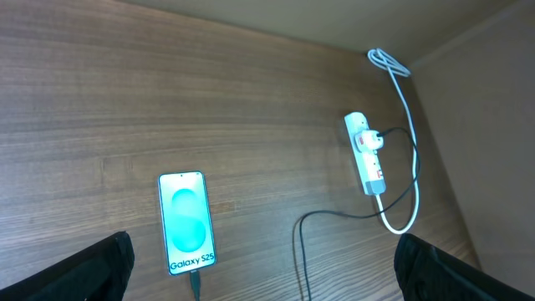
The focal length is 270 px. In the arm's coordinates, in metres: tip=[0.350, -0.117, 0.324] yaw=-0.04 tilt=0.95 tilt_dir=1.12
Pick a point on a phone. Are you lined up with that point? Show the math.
Phone: at (186, 221)
Spot straight below the gripper: (143, 256)
Offset right in the picture ≈ 0.052 m
Offset up in the picture ≈ 0.049 m
Picture right, in the arm's axes = (cos(yaw), sin(yaw)) = (cos(-0.04), sin(-0.04)) = (0.999, -0.040)
Picture up, in the arm's axes = (-sin(yaw), cos(yaw)) = (0.040, 0.999)
Move = offset right × picture right + offset up × picture up = 0.052 × (0.999, -0.040) + 0.049 × (0.040, 0.999) = (0.054, 0.047) m
Target = tip + move = (0.350, -0.117) + (0.054, 0.047) = (0.404, -0.070) m
Distance to move = √(0.054² + 0.047²) = 0.072 m
Lined up (within 0.02 m)? 0.072 ≥ 0.02, so no
